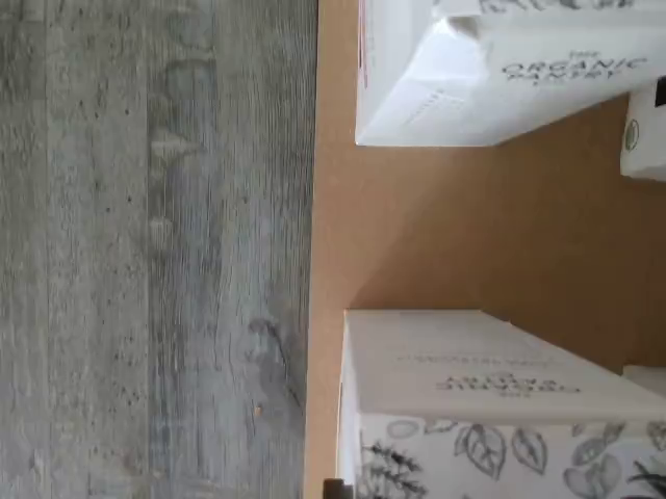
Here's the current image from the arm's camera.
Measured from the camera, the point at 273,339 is 36.8 cm away.
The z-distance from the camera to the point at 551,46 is 12.0 cm.
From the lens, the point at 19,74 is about 34.6 cm away.
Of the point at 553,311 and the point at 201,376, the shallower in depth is the point at 553,311.
